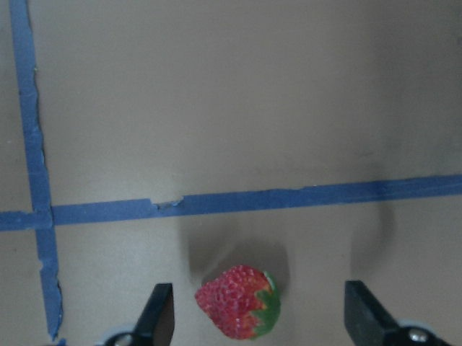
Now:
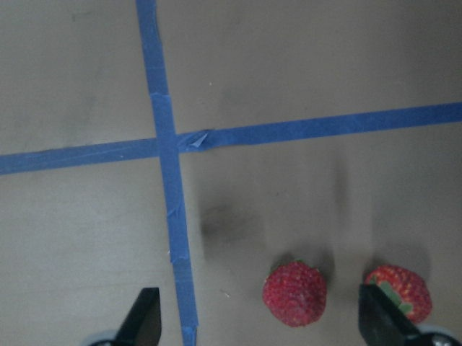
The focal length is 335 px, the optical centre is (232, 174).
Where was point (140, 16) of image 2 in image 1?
out of view
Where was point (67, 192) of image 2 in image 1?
[428, 223]
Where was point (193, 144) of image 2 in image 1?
out of view
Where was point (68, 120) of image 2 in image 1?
[439, 147]
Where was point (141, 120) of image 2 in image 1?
out of view
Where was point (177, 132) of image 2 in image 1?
out of view
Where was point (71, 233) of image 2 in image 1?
[426, 268]
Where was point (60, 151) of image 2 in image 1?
[427, 179]
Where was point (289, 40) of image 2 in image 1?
out of view
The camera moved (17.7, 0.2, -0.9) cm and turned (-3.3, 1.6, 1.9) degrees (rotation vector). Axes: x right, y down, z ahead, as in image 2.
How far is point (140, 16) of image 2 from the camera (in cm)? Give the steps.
In image 1: out of view, so can't triangulate
Estimated depth ≈ 16.4 cm
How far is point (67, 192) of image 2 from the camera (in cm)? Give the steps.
In image 1: (428, 223)
Lens distortion: small
Corrected for the turn = (428, 223) rotated by (3.3, -1.6, -1.9) degrees = (416, 197)
Parallax in x = 416 − 67 = 349 px
Pixels from centre = 416 − 232 = 184 px
Depth = (focal length × move right − pixels from centre × move ahead) ÷ parallax = (335 × 17.7 − 184 × (-0.9)) ÷ 349 = (5929.5 − (-165.6)) ÷ 349 = 6095.1 ÷ 349 = 17.5 cm
